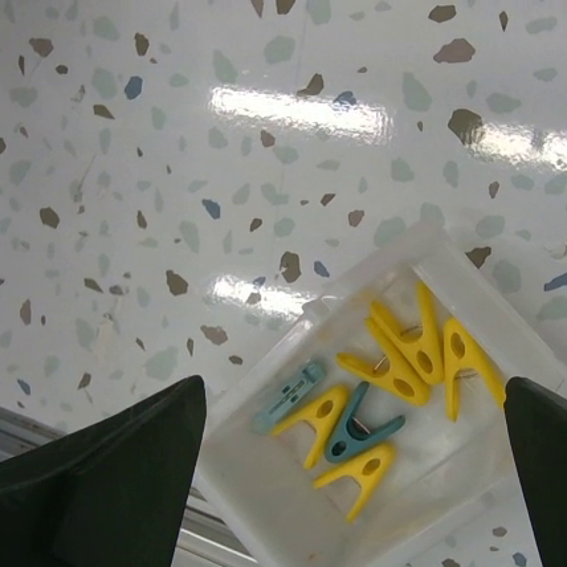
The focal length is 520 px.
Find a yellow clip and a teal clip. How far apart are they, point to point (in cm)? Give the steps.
Yellow clip: at (367, 469), depth ≈ 31.8 cm
Teal clip: at (300, 384), depth ≈ 31.8 cm
Offset in the image plane ≈ 6.6 cm
Depth offset = 31.8 - 31.8 = 0.0 cm
Straight-line distance = √(offset in the image plane² + depth offset²) = √(6.6² + 0.0²) = 6.6 cm
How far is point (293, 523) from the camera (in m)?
0.301
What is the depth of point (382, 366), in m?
0.310
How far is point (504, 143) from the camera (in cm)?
27.1
